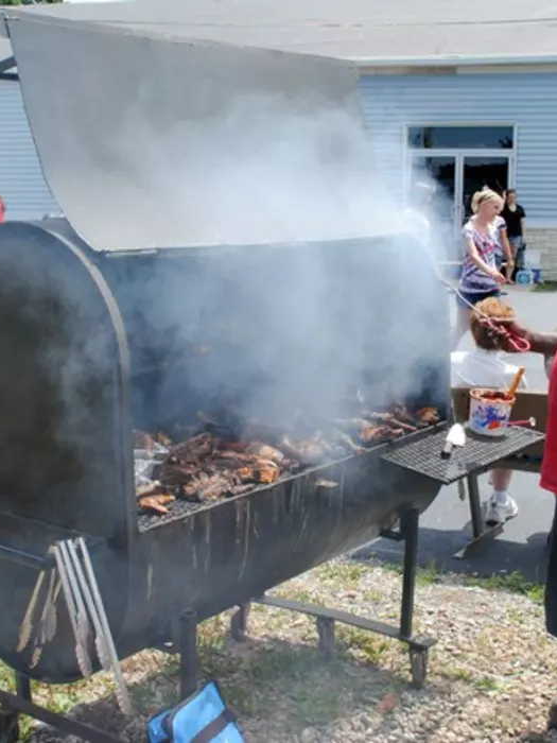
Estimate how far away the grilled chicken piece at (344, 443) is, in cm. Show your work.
Edge pixels: (330, 430), (360, 452)
True size ≈ 13.6 cm
Size in pixels = √((360 − 330)² + (452 − 430)²) = 37 px
Focal length ≈ 960 px
Distance = focal length × true size / size in pixels = 960 × 13.6 / 37 = 352.9 cm
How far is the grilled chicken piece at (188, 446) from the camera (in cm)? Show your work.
Edge pixels: (168, 459), (214, 438)
True size ≈ 16.7 cm
Size in pixels = √((214 − 168)² + (459 − 438)²) = 51 px
Distance = focal length × true size / size in pixels = 960 × 16.7 / 51 = 314.4 cm
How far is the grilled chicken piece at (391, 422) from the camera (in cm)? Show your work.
Edge pixels: (370, 413), (417, 428)
True size ≈ 19.6 cm
Size in pixels = √((417 − 370)² + (428 − 413)²) = 49 px
Distance = focal length × true size / size in pixels = 960 × 19.6 / 49 = 384.0 cm
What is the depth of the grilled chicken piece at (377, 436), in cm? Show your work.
Edge pixels: (358, 435), (400, 433)
True size ≈ 15.9 cm
Size in pixels = √((400 − 358)² + (435 − 433)²) = 42 px
Distance = focal length × true size / size in pixels = 960 × 15.9 / 42 = 363.4 cm
